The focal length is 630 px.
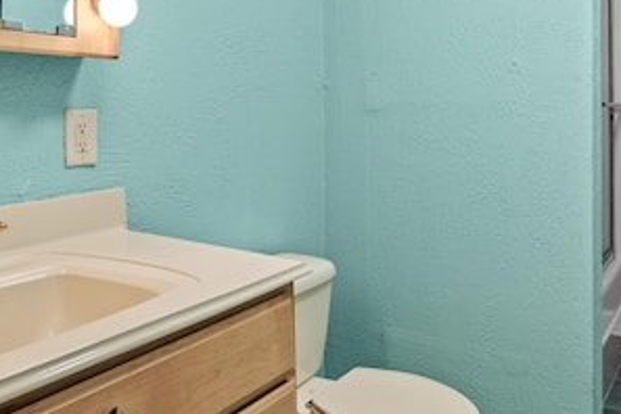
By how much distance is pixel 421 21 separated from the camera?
2.01m

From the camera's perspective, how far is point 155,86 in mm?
1540

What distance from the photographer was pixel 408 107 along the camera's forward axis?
6.78 ft

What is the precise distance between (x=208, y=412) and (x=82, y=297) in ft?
1.08

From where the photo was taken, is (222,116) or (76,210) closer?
(76,210)

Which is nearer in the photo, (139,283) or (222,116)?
(139,283)

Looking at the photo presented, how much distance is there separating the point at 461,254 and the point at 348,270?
402mm

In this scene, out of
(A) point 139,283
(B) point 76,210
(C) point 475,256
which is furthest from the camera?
(C) point 475,256

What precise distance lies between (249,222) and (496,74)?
2.81ft

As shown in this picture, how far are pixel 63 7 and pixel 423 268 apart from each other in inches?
54.1

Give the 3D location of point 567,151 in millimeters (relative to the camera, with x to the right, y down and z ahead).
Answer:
(699, -166, 1835)

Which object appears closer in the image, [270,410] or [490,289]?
[270,410]

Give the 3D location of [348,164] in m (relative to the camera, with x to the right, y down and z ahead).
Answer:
(0.12, -0.16, 2.21)

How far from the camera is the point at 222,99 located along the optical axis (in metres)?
1.77

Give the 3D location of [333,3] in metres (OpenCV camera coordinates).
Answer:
(0.08, -0.72, 2.16)

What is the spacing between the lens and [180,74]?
5.30ft

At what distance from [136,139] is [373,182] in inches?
36.2

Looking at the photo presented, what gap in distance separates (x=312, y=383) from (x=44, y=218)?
35.7 inches

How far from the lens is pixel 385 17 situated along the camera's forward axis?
207cm

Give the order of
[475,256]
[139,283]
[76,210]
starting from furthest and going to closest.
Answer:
[475,256], [76,210], [139,283]

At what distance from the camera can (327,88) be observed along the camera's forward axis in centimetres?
223

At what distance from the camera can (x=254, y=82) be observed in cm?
189

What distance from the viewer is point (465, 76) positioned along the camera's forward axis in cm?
196
